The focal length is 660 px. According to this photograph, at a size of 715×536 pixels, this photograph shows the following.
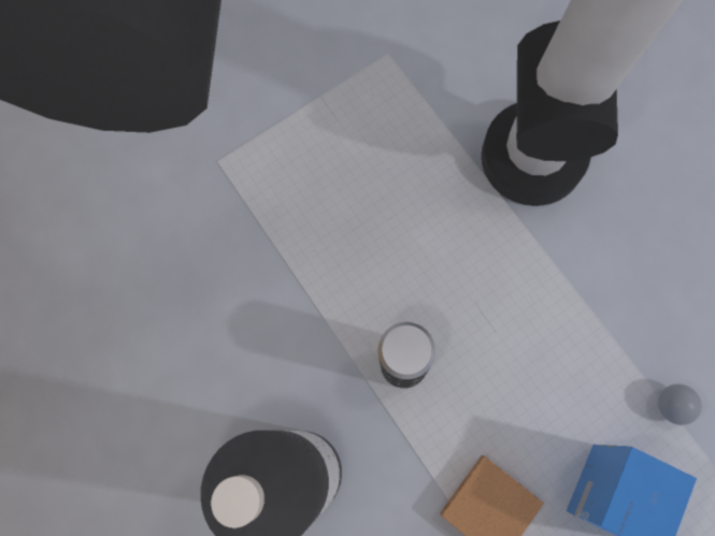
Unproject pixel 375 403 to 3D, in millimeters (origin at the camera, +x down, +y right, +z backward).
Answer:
(149, 20, -728)

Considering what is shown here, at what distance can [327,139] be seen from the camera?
2.642 ft

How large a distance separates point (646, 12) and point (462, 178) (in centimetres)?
34.8

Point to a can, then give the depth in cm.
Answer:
(405, 353), 60.4 cm

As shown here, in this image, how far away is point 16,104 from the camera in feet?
0.891

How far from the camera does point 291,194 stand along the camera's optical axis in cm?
79.0

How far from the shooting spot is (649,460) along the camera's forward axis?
585 mm

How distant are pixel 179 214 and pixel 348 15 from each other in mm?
333

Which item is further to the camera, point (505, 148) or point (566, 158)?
point (505, 148)

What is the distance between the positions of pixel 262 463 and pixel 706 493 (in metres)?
0.500

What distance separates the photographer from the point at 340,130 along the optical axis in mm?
807

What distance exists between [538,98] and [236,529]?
0.440 m

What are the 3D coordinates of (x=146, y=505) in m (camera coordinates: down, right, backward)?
(0.254, -0.225, -0.714)

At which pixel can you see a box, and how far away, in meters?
[490, 504], 0.671 meters

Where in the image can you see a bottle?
(269, 483)

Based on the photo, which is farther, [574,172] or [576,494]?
[574,172]

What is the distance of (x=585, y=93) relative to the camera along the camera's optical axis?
564 mm

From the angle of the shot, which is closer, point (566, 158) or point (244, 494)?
point (244, 494)

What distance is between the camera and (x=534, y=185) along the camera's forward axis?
74.1cm

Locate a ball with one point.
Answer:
(680, 404)

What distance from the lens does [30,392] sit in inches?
29.53
